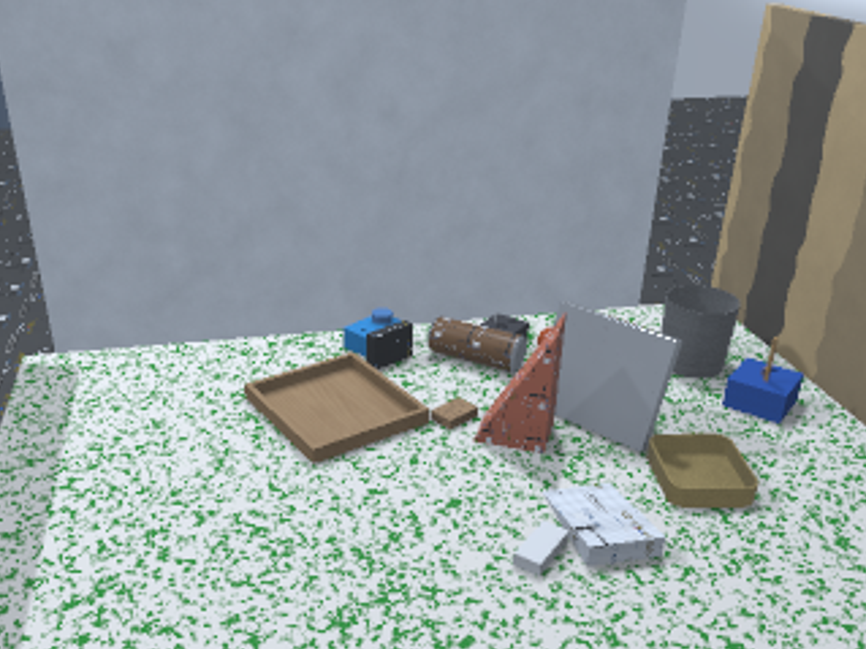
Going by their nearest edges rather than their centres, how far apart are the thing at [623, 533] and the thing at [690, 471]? Approx. 50 mm
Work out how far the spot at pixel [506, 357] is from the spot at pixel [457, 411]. Approx. 136 mm
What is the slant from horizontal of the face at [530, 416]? Approx. 90°
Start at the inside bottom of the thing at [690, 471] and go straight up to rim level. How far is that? Approx. 22 mm
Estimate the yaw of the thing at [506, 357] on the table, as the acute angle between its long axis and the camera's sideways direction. Approx. 27°
